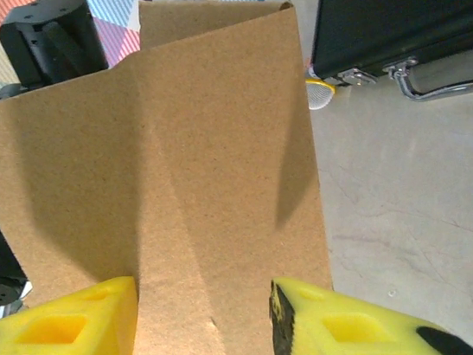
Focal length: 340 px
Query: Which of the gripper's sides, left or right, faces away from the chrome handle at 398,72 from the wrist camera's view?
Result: left
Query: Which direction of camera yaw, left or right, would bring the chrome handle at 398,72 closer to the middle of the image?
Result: right
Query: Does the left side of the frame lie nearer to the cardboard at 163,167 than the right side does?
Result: yes
